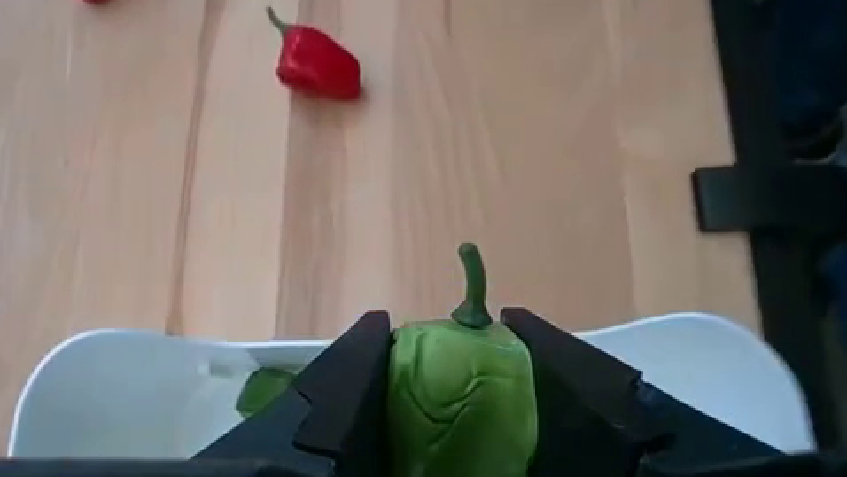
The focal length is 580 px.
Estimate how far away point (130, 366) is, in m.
0.176
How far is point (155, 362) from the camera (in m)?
0.181
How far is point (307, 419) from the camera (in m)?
0.064
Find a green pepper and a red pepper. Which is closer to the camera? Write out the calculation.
Green pepper: at (459, 389), depth ≈ 8.3 cm
Red pepper: at (318, 68), depth ≈ 24.2 cm
Comparison: 8.3 < 24.2
Closer to the camera: green pepper
